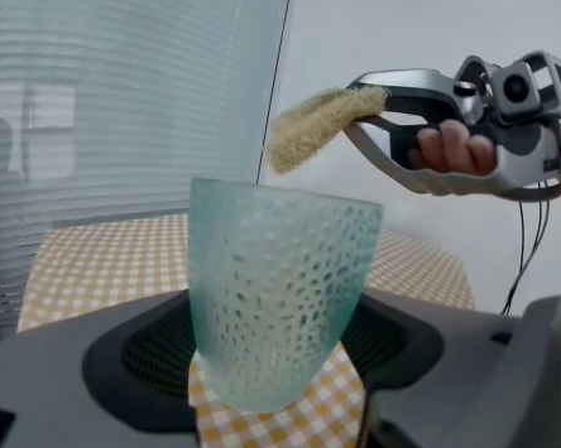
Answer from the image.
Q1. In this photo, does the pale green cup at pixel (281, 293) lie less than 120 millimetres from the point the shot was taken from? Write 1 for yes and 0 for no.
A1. 1

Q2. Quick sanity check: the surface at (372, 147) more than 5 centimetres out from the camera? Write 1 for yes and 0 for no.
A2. 1

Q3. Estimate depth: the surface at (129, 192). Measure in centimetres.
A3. 33.4

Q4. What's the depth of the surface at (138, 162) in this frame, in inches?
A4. 12.8

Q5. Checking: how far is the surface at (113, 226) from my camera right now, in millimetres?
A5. 290

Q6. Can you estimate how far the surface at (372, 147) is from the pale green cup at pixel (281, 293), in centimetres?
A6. 10.4

